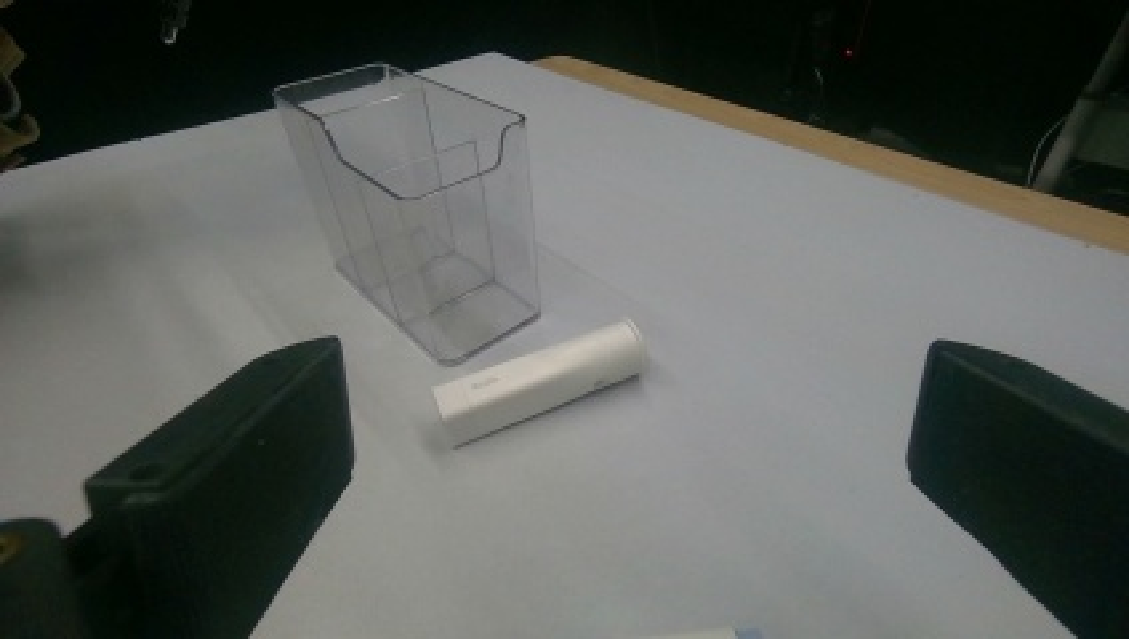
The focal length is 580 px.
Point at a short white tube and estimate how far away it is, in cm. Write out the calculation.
Pixel: (523, 387)
Edges: (443, 417), (643, 344)
Span in pixels = √((643 - 443)² + (417 - 344)²) = 213 px
True span ≈ 8.8 cm
Depth = focal length · true span / span in pixels = 580 · 8.8 / 213 = 24.0 cm
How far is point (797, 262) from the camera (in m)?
0.33
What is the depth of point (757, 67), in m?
1.59
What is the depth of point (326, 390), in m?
0.08
